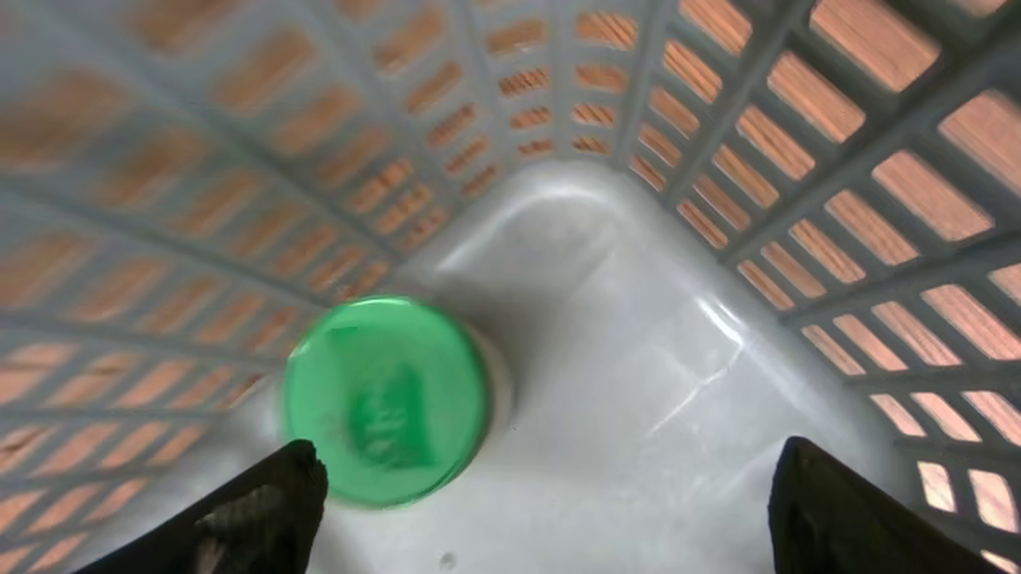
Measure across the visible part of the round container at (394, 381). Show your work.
True span ≈ 6.3 cm
Opposite edges: (307, 336), (466, 463)
Span in the image = √((466 − 307)² + (463 − 336)²) = 203 px
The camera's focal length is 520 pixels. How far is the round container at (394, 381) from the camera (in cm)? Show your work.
Distance from the camera = focal length × true span / span in the image = 520 × 6.3 / 203 = 16.1 cm
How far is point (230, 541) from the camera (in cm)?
6.8
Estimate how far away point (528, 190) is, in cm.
24.7
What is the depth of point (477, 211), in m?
0.24
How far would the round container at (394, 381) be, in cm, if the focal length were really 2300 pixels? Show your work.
Distance from the camera = focal length × true span / span in the image = 2300 × 6.3 / 203 = 71.4 cm
